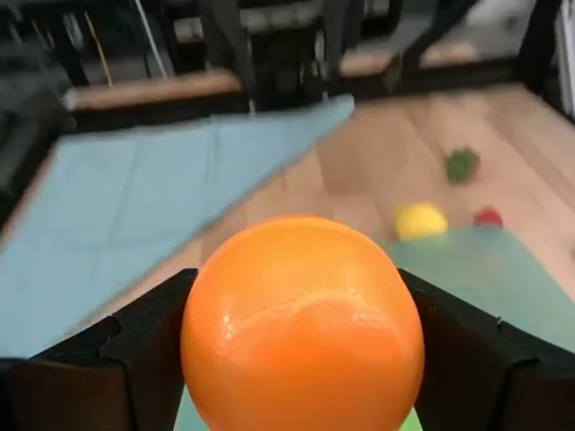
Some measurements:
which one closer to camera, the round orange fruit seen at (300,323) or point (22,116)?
round orange fruit seen at (300,323)
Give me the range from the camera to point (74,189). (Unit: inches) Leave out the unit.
18.6
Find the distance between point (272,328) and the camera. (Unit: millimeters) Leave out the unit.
69
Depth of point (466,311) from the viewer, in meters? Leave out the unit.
0.080
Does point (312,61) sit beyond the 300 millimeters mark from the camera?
yes
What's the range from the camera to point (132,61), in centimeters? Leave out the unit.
259.7
